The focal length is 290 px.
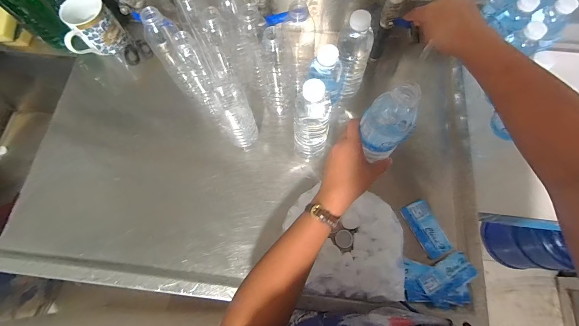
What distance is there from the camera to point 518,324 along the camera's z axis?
1220 millimetres

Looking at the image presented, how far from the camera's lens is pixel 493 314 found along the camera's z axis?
127.3cm

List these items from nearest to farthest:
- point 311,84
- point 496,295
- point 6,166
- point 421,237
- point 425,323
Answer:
point 425,323 → point 311,84 → point 421,237 → point 6,166 → point 496,295

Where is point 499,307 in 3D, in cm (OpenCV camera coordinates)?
(92.3, 63.4, 127.0)

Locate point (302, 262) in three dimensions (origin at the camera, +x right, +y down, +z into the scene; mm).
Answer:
(17, 133, 385)

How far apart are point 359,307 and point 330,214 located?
21.6 centimetres

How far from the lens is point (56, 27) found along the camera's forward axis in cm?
64.4

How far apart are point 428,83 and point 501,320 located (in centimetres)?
119.2

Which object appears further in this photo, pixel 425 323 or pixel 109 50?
pixel 109 50

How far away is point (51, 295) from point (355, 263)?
1480 mm

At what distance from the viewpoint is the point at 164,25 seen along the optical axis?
0.484 metres

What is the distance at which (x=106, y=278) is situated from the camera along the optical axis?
54.6 cm

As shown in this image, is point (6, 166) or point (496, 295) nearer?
point (6, 166)

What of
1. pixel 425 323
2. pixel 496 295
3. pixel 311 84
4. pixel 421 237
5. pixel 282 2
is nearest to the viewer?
pixel 425 323

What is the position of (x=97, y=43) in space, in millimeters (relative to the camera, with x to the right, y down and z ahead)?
(-425, -265, 640)

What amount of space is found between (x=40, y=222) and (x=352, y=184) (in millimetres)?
587

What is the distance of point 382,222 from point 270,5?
51.5 cm

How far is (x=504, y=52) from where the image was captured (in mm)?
356

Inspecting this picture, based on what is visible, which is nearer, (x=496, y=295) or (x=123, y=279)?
(x=123, y=279)

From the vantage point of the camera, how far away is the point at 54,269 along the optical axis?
540 mm

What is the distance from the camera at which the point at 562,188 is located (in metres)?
0.298

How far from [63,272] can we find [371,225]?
578 millimetres

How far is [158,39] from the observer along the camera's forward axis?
486 millimetres
